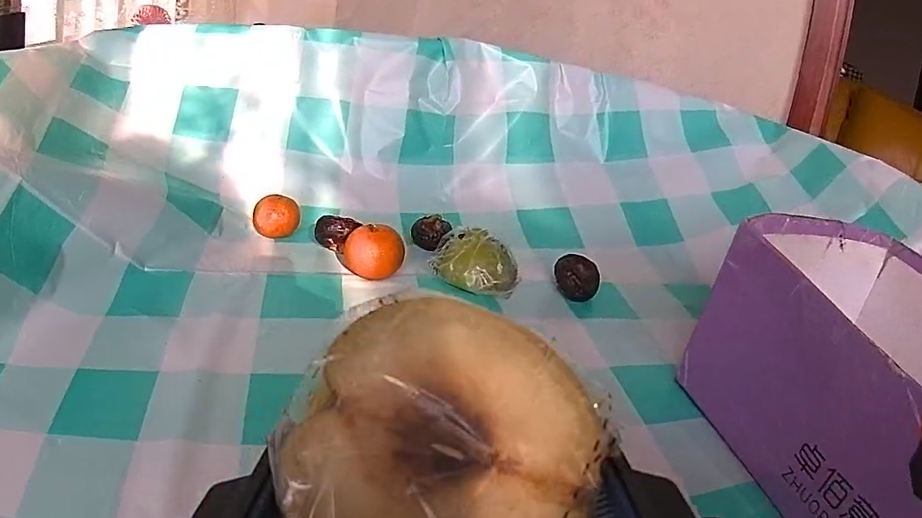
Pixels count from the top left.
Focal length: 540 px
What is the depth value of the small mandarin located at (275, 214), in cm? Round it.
42
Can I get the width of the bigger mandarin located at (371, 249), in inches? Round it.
2
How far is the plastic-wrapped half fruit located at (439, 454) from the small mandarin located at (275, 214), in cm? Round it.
37
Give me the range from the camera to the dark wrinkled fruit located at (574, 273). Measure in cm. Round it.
40
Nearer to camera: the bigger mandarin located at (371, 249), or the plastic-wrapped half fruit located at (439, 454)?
plastic-wrapped half fruit
